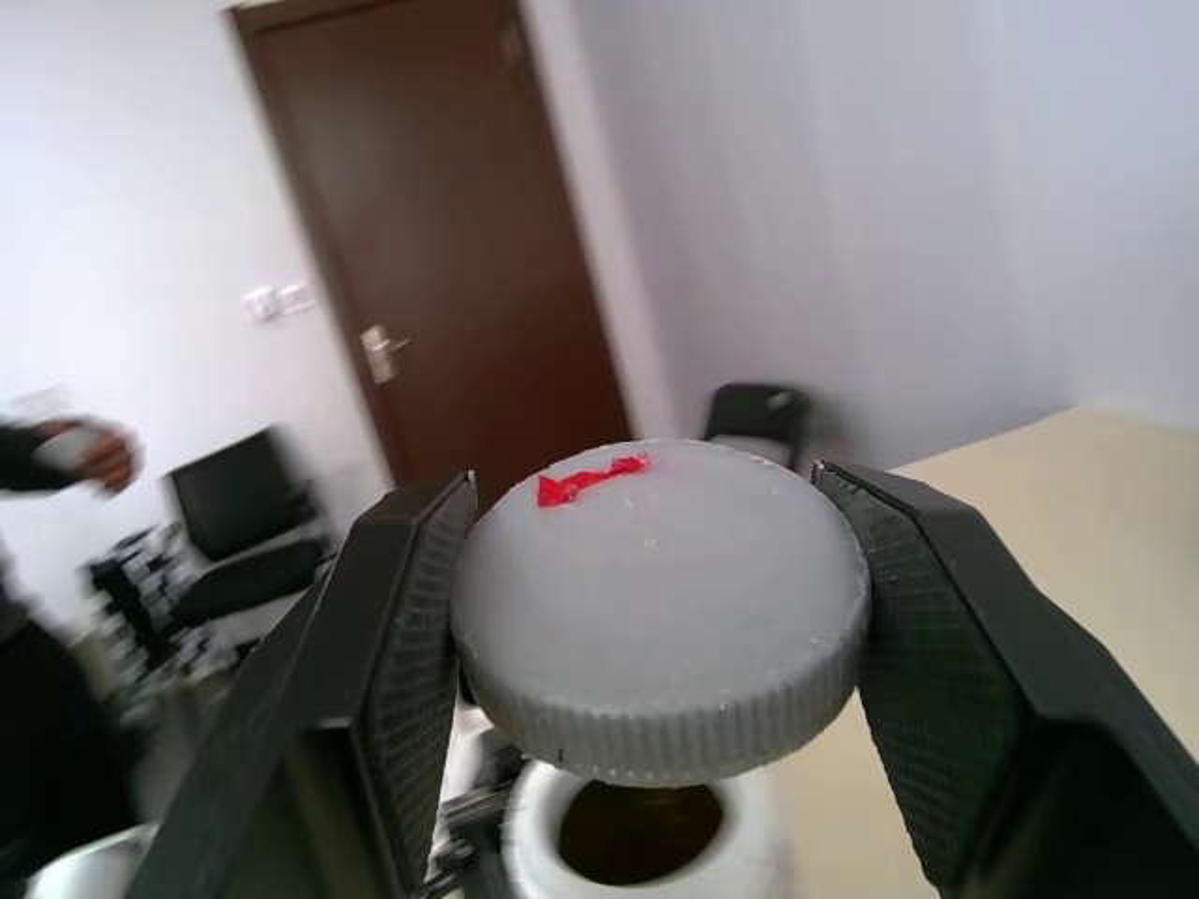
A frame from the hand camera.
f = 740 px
Width across the lid, please. Roughly is fine. Tell me briefly. Width-wise, the lid comes in at 46 mm.
